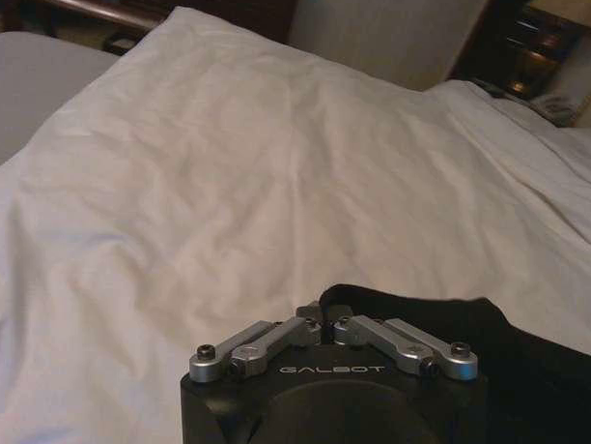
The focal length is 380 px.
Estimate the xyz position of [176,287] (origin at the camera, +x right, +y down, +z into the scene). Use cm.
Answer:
(-12.6, 7.0, 40.4)

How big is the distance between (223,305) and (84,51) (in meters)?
1.214

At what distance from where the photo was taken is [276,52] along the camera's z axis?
1.226 m

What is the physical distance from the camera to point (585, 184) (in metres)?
0.906

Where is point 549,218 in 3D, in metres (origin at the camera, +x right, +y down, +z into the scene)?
(0.603, -0.009, 0.889)

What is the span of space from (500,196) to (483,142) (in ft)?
1.461

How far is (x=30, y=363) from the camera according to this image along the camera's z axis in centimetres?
30.4

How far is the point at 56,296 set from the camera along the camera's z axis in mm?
355

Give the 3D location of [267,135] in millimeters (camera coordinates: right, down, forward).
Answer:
(-54, -165, 731)

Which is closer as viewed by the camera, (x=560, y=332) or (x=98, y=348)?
(x=98, y=348)

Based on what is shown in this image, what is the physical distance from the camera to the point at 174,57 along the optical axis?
94.6 centimetres

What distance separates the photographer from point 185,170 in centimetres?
56.8

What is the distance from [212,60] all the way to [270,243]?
692 millimetres

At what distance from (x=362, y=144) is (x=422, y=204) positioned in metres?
0.213

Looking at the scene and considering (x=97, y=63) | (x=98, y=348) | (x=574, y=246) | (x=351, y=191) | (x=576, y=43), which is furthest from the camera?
(x=576, y=43)

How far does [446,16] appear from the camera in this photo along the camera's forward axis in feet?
10.220

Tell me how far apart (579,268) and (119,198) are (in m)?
0.808

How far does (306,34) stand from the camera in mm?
3112

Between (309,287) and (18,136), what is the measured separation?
73.0cm

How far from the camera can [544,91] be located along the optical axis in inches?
91.74

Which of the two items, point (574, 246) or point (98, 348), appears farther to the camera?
point (574, 246)

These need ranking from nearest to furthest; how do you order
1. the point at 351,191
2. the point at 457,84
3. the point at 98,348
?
the point at 98,348
the point at 351,191
the point at 457,84

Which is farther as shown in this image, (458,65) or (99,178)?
(458,65)
